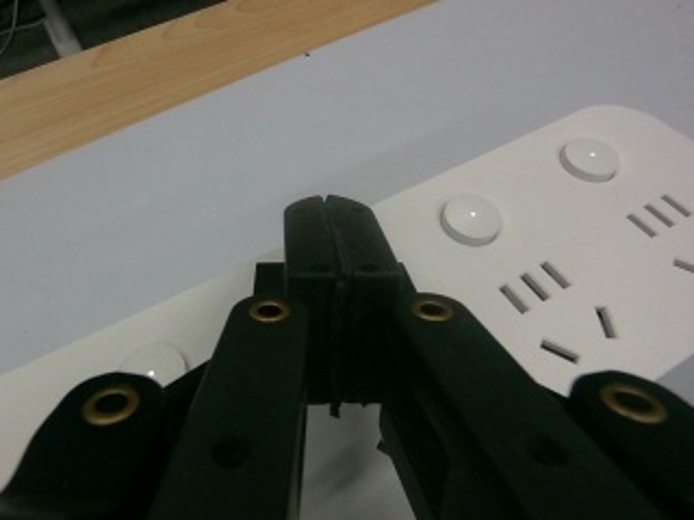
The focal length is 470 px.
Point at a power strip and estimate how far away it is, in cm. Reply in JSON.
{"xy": [593, 269], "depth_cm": 11.1}
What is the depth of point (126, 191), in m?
0.172
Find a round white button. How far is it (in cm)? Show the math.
Pixel: (469, 217)
Endpoints: (442, 210), (499, 230)
Apparent size = sqrt((499 - 442)^2 + (230 - 210)^2) = 60 px
Physical size: about 1.5 cm
Depth = focal length * physical size / apparent size = 470 * 1.5 / 60 = 11.8 cm
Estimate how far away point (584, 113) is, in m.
0.141
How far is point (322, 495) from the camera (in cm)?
8.6
